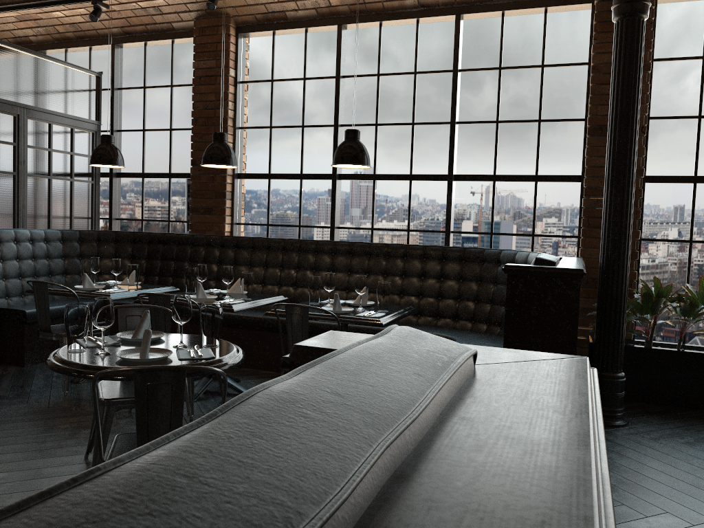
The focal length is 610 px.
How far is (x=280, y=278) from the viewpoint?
6050 millimetres

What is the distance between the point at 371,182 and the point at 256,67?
188cm

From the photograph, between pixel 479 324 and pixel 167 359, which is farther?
pixel 479 324

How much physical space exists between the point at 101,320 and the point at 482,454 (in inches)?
93.2

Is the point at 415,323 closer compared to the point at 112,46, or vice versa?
the point at 415,323

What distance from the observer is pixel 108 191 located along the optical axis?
7.54 metres

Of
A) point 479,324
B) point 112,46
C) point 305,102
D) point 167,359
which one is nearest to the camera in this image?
point 167,359

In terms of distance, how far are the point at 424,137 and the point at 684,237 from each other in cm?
254

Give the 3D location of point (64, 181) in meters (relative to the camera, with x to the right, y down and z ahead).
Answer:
(-3.26, -0.94, 6.93)

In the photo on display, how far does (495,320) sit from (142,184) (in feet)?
15.0

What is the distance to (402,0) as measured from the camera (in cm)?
596

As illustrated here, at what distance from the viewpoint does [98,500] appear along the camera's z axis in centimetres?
32

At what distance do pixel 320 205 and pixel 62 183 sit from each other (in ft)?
9.75

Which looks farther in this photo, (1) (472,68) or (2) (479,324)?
(1) (472,68)

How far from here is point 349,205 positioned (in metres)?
6.43

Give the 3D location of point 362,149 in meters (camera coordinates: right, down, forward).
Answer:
(0.08, -0.81, 4.30)

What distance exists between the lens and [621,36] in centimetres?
427

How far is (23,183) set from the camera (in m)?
6.39

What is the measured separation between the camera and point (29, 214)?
6511 millimetres

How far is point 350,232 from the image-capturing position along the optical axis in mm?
6440

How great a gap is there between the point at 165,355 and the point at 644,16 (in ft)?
12.7

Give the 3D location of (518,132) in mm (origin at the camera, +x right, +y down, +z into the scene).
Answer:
(1580, -1253, 5801)

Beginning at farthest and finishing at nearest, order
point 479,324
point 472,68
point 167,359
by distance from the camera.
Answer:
point 472,68
point 479,324
point 167,359
